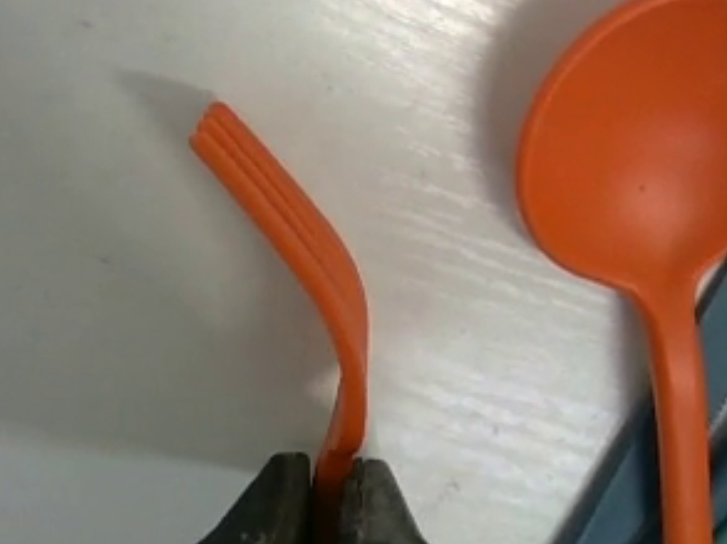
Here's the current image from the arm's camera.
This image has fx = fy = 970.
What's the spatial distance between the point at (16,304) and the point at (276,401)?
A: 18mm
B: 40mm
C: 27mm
B

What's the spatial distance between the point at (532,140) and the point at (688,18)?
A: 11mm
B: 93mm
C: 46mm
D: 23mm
D

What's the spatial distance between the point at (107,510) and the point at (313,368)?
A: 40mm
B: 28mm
A

